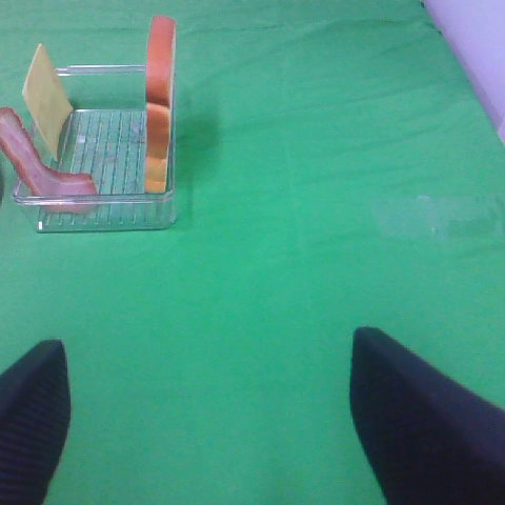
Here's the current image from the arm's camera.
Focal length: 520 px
Prompt: How far does the TCP still need to travel forward to reach the level of the bacon strip @ <44, 181> in centimeters?
Response: 36.6

Prompt: In order to align with the bacon strip @ <44, 181>, should the arm translate left or right?
Response: left

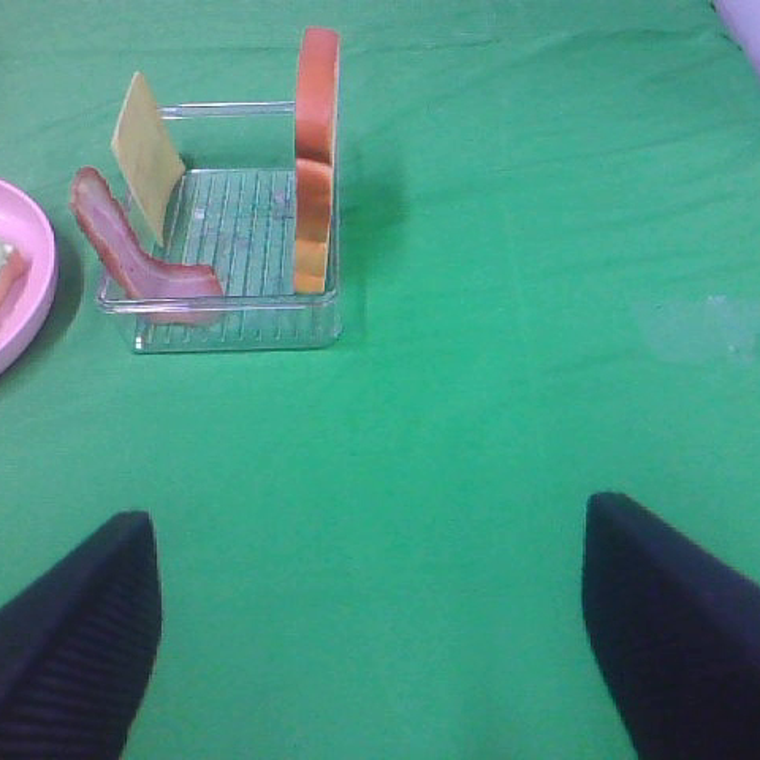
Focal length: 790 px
Prompt: How far does the TCP still need to travel forward to reach the level of the bacon @ <143, 276> in centimeters?
Response: 36.7

Prompt: In order to align with the bacon @ <143, 276>, should the arm translate left or right?
Response: left

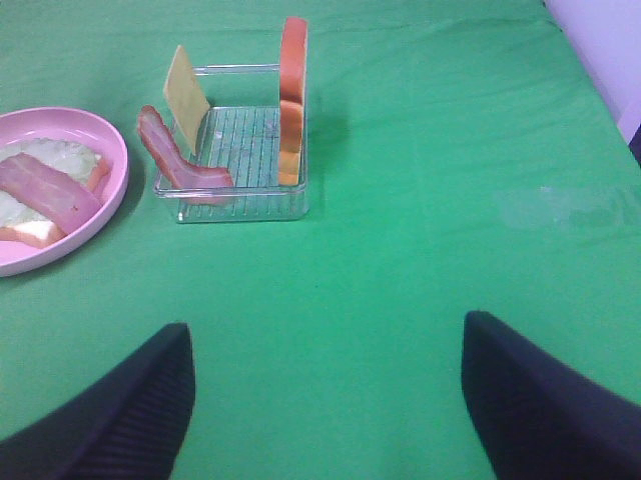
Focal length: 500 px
Prompt: How far does the TCP still need to travel forward to reach the level of the bacon strip @ <45, 189> in centimeters?
Response: 34.1

Prompt: In order to align with the bacon strip @ <45, 189>, should the arm translate left or right?
Response: left

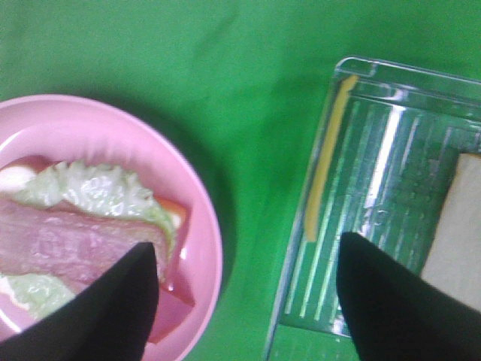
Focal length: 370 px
Prompt: How far does the TCP still need to travel forward to reach the level of the plate @ <57, 128> in centimeters?
Response: 15.3

Prompt: In order to align with the plate @ <57, 128>, should the arm translate left or right?
Response: left

